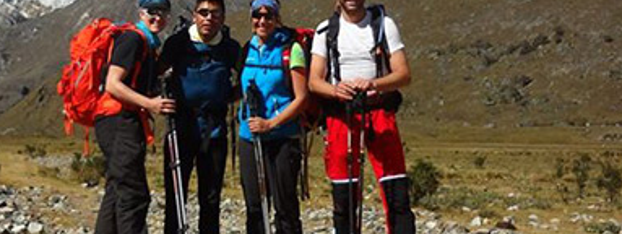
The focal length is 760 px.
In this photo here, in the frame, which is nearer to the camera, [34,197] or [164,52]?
[164,52]

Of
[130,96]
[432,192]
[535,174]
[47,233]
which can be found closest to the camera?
[130,96]

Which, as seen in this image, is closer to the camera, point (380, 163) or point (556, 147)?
point (380, 163)

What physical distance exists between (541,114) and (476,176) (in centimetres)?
5905

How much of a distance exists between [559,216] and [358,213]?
8.68m

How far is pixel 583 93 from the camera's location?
83.9m

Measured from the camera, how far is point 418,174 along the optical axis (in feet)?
59.6

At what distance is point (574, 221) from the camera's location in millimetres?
14679

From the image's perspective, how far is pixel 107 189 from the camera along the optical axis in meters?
8.04

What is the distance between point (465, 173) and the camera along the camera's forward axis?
28.8 meters

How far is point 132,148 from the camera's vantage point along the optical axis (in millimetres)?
7668

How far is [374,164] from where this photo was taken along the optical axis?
787 cm

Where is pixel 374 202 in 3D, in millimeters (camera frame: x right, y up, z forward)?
(1270, -1755, 16202)

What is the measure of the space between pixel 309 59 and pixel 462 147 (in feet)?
168

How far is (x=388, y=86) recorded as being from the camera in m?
7.47

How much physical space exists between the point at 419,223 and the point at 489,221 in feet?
4.24

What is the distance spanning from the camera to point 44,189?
57.6 ft

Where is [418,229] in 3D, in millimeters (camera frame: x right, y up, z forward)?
(1679, -1798, 12651)

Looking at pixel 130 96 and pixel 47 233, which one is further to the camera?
pixel 47 233

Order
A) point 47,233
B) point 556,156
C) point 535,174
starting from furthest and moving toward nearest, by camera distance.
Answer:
point 556,156
point 535,174
point 47,233

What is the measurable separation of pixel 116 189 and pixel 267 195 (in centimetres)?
159

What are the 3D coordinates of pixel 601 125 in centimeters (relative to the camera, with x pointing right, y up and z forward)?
(2648, -69, 7430)

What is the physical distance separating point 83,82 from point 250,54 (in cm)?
180
